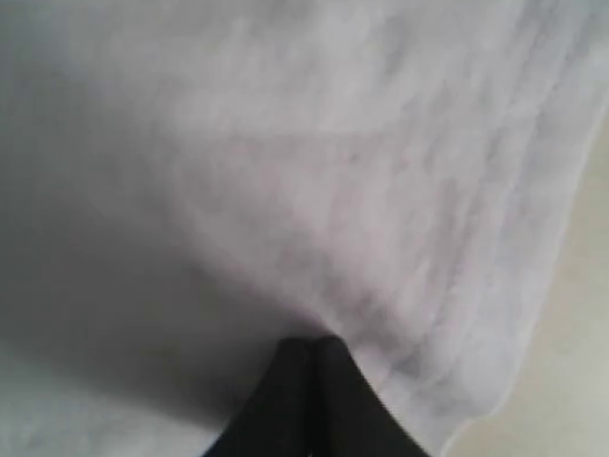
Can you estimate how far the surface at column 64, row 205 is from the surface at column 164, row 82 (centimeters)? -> Approximately 2.8 cm
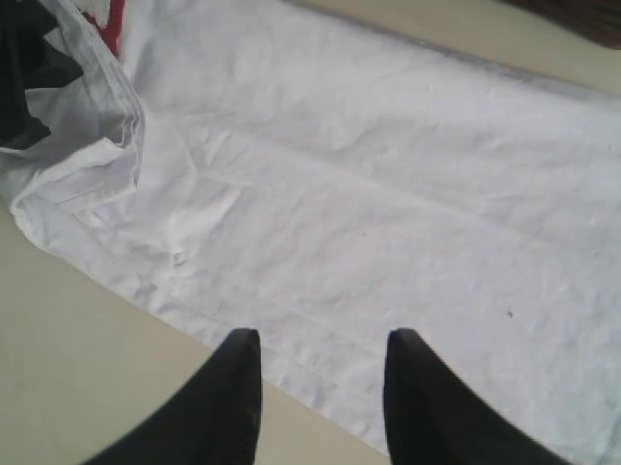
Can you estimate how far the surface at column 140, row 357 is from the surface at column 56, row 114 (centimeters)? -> Approximately 18.4 cm
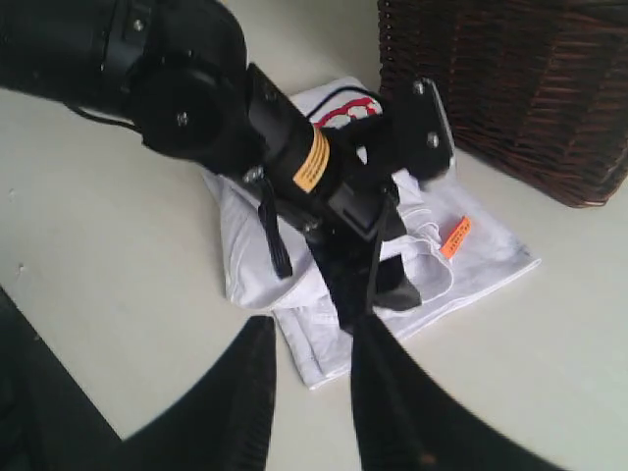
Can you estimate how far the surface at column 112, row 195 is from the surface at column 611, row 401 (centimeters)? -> Approximately 56.4 cm
